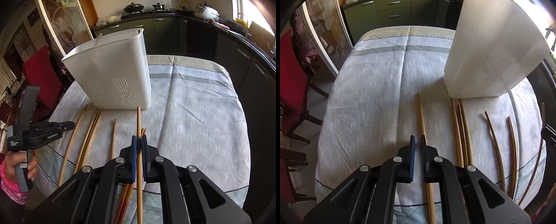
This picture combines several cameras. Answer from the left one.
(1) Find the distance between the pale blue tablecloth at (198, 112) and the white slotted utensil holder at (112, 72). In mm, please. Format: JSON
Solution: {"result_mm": 186}
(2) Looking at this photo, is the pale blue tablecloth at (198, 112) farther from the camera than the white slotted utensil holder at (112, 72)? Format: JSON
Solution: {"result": true}
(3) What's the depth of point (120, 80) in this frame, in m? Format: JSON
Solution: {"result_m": 0.164}
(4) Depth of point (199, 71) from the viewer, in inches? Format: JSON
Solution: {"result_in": 10.7}
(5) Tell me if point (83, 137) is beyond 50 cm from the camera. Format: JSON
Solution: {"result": false}
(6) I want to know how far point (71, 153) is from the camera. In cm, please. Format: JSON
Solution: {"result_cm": 20.7}
